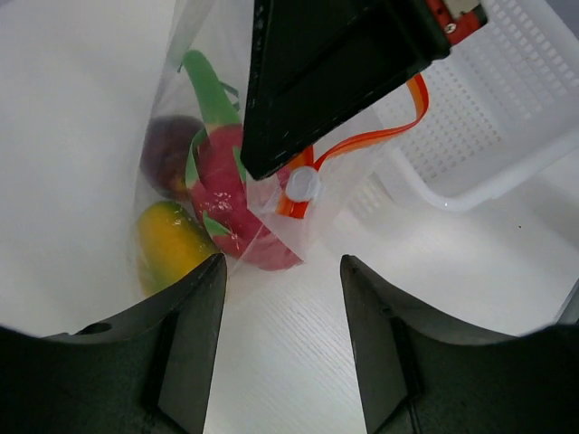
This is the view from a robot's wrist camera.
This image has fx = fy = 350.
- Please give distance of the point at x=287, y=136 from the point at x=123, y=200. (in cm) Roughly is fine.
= 28
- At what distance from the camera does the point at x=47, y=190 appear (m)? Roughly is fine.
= 0.35
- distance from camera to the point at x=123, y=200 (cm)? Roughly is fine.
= 36
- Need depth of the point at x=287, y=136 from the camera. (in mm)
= 138
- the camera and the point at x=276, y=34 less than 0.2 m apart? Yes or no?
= Yes
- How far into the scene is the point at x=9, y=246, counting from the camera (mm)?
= 334
